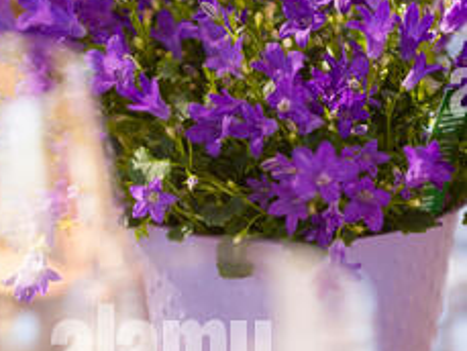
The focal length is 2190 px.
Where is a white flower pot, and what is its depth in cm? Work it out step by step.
Pixel: (241, 298)
Edges: (156, 323), (433, 327)
Size in the image = √((433 - 156)² + (327 - 323)²) = 277 px
Actual size ≈ 11.2 cm
Depth = focal length × actual size / size in the image = 2190 × 11.2 / 277 = 88.5 cm
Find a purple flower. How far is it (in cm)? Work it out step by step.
Pixel: (308, 182)
Edges: (270, 211), (349, 156)
Size in the image = √((349 - 270)² + (211 - 156)²) = 96 px
Actual size ≈ 3.5 cm
Depth = focal length × actual size / size in the image = 2190 × 3.5 / 96 = 79.8 cm
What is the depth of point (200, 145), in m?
0.83
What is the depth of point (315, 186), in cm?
78.5
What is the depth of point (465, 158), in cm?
87.6
